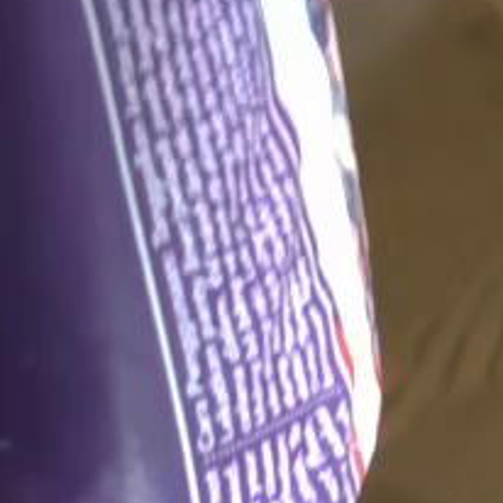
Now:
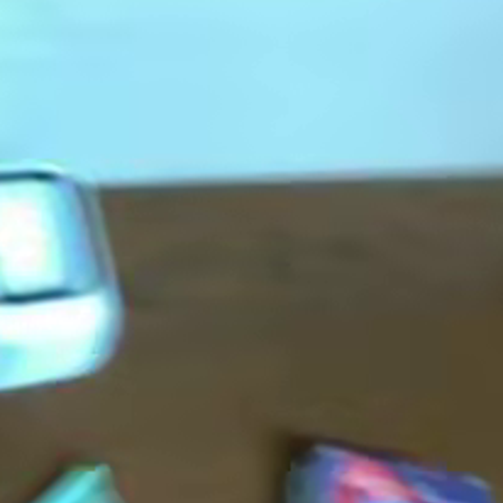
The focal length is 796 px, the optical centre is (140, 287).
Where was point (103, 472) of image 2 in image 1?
out of view
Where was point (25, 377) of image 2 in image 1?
out of view
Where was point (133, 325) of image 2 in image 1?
out of view
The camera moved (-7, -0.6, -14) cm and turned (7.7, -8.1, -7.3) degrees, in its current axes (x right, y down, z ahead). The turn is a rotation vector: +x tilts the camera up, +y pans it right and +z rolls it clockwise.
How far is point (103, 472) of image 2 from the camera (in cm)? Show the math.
Same point in image 1: out of view, so can't triangulate
Depth by eye ~ 48.9 cm
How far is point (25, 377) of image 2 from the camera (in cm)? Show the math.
Same point in image 1: out of view, so can't triangulate
Depth by eye ~ 50.0 cm
